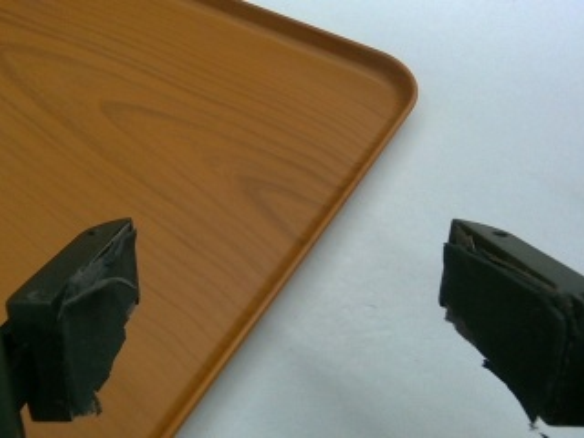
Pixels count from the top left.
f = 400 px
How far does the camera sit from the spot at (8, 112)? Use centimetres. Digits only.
21.7
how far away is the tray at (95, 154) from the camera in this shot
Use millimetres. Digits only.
203
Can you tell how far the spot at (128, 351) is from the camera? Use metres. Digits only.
0.151
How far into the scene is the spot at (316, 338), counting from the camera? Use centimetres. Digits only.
16.1
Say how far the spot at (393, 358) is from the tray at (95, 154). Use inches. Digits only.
6.9
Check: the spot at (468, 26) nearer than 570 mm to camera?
Yes
